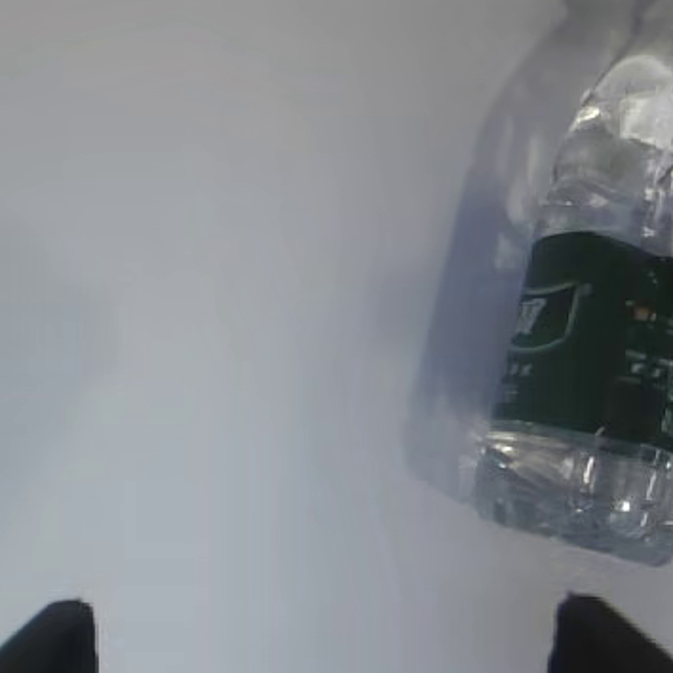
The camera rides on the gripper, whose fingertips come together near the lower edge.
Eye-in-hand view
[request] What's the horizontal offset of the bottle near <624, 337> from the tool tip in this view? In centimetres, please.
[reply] right by 8.0
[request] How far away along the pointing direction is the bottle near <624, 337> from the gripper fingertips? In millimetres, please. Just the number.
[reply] 135
